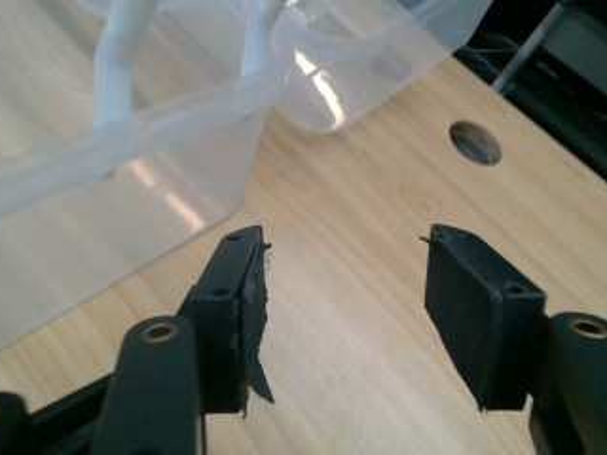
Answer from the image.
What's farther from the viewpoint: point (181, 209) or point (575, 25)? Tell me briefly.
I think point (575, 25).
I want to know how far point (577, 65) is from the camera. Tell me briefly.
133.1cm or so.
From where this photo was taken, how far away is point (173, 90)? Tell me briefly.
Estimated at 28.1cm.
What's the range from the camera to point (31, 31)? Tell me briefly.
About 27.7cm from the camera.
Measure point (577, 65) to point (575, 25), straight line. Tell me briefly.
Roughly 12.6cm.
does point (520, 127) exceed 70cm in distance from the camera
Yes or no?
No.
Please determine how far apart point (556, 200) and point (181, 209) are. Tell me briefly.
Around 29.5cm.
